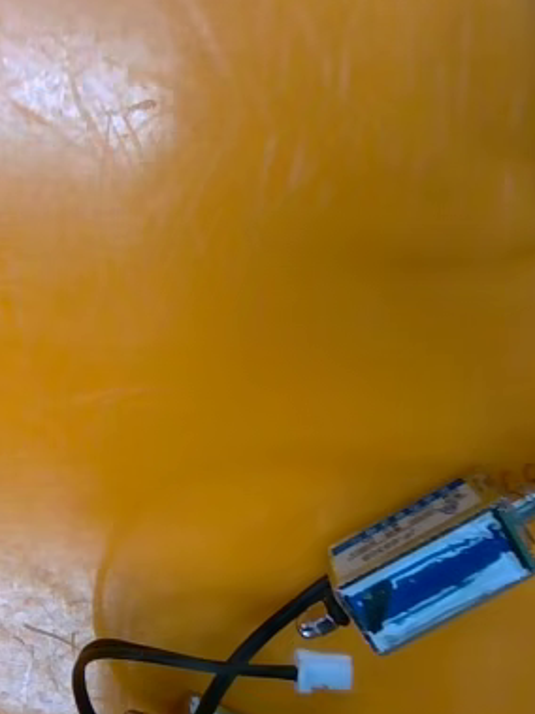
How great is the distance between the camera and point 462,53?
0.109 meters

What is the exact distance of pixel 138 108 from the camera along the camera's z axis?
109mm

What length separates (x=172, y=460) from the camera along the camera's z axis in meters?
0.123

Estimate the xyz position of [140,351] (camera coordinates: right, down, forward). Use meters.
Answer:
(-0.020, -0.001, 0.118)

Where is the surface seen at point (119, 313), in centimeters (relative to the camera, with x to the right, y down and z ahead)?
(-2.3, -0.7, 11.6)

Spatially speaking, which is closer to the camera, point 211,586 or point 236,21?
point 236,21

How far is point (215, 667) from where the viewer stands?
0.130 metres

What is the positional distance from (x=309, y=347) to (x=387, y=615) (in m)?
0.044

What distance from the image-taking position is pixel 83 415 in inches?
4.73

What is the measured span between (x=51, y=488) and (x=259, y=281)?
50 millimetres

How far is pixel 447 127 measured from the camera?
0.366ft

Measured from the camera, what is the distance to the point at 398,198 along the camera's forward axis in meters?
0.114

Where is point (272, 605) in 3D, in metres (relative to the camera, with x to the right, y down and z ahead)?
(0.001, 0.045, 0.131)

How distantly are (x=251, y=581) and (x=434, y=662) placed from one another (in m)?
0.038

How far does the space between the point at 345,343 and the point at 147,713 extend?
0.080 meters

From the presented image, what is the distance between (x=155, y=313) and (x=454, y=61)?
56mm

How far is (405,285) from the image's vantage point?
117 millimetres

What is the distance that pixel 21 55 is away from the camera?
0.349 ft
